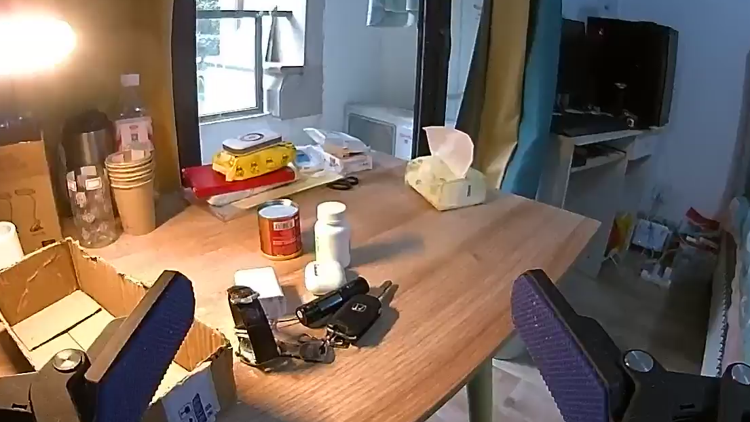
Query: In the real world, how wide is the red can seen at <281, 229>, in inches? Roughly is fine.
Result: 2 in
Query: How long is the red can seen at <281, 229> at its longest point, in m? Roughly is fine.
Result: 0.08 m
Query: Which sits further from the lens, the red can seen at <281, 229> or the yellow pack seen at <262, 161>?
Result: the yellow pack
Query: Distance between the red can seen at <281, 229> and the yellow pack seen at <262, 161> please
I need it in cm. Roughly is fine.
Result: 22 cm
